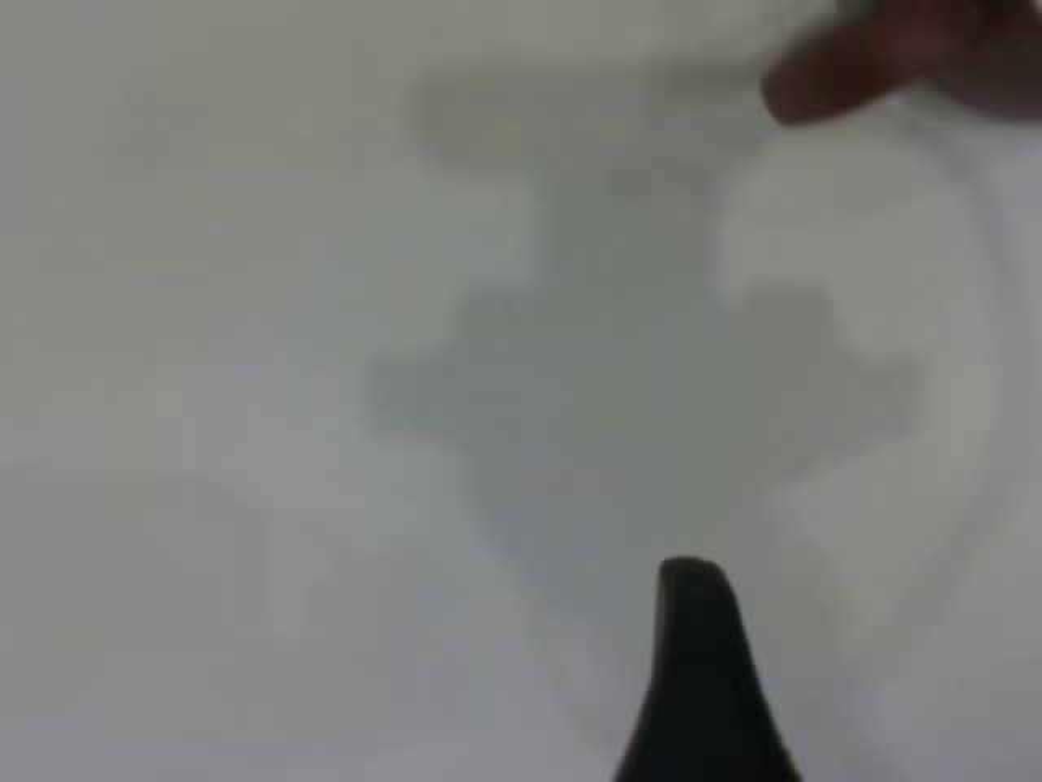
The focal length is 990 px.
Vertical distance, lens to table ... 28.5 cm
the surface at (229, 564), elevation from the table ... 0.0 cm
